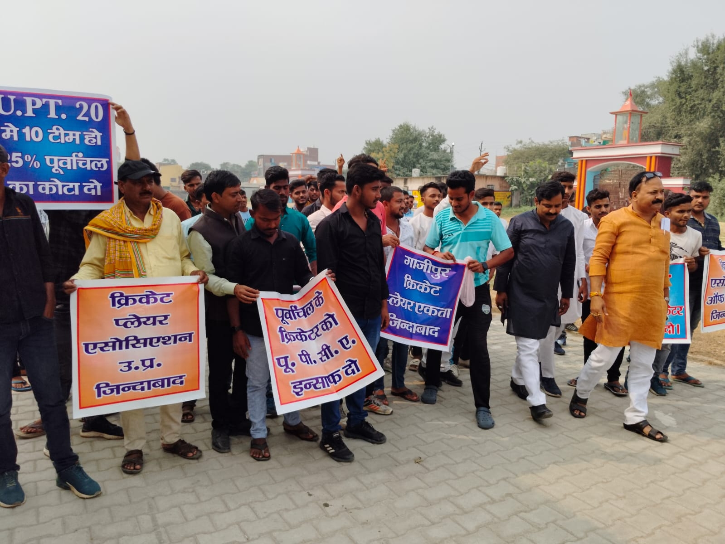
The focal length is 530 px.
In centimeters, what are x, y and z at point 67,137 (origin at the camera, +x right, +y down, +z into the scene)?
(-218, -99, 392)

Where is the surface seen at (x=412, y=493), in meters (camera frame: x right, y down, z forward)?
(0.33, 1.45, 3.50)

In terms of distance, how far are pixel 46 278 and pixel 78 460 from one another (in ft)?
3.99

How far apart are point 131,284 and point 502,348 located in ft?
16.6

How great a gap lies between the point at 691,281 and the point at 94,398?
19.6 ft

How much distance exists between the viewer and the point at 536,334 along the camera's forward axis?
4.74 meters

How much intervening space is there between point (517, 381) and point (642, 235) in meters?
1.86

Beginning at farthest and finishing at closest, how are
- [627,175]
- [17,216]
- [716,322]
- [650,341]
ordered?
[627,175] → [716,322] → [650,341] → [17,216]

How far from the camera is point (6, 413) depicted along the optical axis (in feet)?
10.6

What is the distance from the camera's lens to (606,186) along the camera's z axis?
26172 millimetres

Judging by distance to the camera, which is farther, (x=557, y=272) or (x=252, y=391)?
(x=557, y=272)

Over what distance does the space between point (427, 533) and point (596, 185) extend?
28.3 metres

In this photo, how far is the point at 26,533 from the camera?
2951 millimetres

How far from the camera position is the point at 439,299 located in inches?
190

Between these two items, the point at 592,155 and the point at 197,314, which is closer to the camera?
the point at 197,314

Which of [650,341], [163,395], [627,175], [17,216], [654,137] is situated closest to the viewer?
[17,216]

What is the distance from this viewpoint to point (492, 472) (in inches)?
151

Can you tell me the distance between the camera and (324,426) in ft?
13.2

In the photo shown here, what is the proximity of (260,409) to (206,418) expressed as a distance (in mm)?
982

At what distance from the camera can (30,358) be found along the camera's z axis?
10.6 ft

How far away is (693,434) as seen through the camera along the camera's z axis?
15.2ft

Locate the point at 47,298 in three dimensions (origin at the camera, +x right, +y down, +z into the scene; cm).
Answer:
(-193, 17, 326)
